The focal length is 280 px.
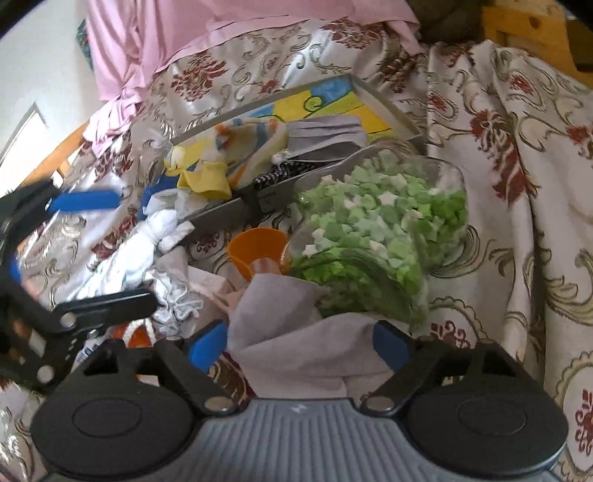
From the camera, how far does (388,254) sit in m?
0.160

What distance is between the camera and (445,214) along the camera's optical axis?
0.545ft

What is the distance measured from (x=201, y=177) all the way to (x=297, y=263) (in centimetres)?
18.2

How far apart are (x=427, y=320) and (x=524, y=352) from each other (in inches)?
2.98

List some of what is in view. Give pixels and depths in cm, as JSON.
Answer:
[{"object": "crumpled white cloth", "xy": [129, 255], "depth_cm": 18.8}, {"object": "orange cup", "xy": [256, 244], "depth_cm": 21.9}, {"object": "grey cloth", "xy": [296, 333], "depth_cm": 16.3}]

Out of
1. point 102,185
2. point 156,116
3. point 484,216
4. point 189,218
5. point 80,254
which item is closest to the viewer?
point 484,216

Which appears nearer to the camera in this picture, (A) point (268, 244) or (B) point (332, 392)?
(B) point (332, 392)

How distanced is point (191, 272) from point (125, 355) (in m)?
0.157

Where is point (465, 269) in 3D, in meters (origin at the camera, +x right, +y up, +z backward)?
(0.123, -0.008, -0.179)

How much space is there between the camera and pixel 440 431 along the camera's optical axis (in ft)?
0.141

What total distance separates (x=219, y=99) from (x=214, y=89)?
0.121ft

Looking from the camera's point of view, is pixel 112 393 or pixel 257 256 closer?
pixel 112 393

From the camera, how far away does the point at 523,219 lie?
0.145 m

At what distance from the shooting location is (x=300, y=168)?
26.9 cm

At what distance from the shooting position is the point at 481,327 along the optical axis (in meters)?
0.152

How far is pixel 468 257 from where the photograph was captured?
183 mm

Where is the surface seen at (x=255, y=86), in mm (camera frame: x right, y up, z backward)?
(-85, 326, -445)

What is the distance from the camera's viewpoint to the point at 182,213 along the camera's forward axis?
28.0 centimetres
